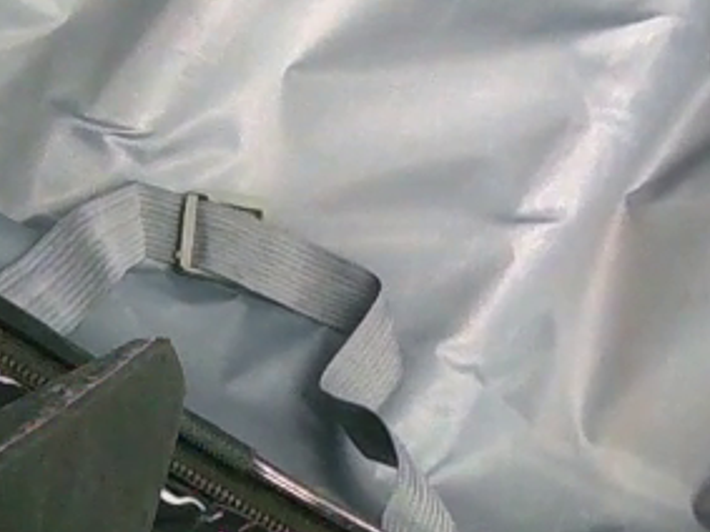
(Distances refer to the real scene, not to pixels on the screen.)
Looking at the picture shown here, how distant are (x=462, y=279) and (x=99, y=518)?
0.219 metres

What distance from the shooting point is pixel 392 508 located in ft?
0.807

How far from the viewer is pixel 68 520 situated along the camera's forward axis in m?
0.115

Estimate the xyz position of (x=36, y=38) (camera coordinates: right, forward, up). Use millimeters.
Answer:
(-104, 333, 75)

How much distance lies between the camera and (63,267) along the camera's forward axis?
0.268 m

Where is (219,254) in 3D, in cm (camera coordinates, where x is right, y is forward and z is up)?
(-4.2, 32.0, 0.4)

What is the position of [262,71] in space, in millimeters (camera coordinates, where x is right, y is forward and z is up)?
(-31, 336, 66)

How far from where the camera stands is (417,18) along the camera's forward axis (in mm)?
348

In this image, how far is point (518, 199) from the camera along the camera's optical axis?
13.27 inches

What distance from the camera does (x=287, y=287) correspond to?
1.065 ft

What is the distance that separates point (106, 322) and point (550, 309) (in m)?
0.150

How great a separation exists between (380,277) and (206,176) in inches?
2.60

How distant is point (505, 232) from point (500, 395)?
5.6 centimetres

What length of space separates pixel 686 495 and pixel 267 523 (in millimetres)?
181

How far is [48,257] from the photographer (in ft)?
0.875

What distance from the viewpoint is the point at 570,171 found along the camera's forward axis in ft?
1.121

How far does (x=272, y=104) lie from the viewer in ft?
1.104

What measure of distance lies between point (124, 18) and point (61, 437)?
0.809ft
